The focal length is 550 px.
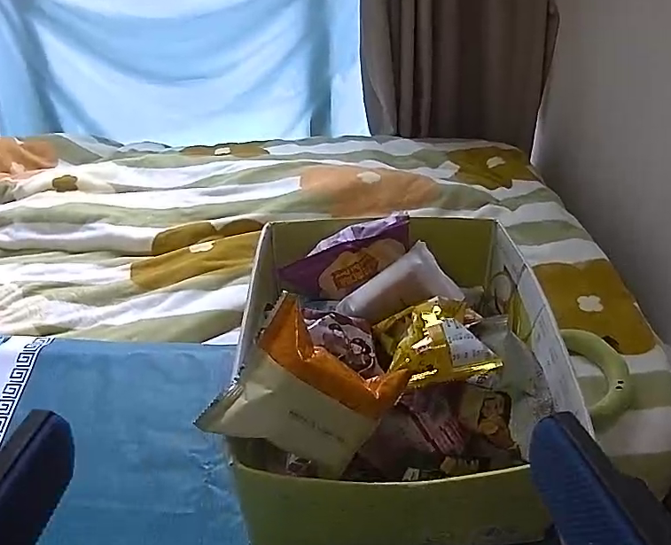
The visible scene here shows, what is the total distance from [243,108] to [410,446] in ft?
4.61

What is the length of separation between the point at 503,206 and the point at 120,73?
116.1 cm

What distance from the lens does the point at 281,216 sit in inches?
42.08

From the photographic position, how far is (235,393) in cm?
32.8

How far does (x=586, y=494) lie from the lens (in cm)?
9.2

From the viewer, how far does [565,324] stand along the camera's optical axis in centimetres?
82.6

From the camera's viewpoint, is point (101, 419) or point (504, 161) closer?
point (101, 419)

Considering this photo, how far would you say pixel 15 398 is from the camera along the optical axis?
0.49m

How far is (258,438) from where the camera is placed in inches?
13.06

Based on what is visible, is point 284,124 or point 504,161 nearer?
point 504,161

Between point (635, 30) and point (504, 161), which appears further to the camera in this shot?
point (504, 161)

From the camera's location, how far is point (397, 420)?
376mm

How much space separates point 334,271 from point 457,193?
0.72 metres

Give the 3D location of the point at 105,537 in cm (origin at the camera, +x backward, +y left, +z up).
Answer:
(-37.9, 18.4, -21.9)

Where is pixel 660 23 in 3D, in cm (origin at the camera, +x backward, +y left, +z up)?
(-91.5, -69.9, 51.7)

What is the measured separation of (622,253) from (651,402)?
1.752 ft

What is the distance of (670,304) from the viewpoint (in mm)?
945

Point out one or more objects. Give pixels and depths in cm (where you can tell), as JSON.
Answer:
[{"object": "green ring", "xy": [612, 374]}, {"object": "green cardboard box", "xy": [386, 514], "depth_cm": 32.3}, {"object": "teal cloth", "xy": [137, 501], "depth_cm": 41.0}]
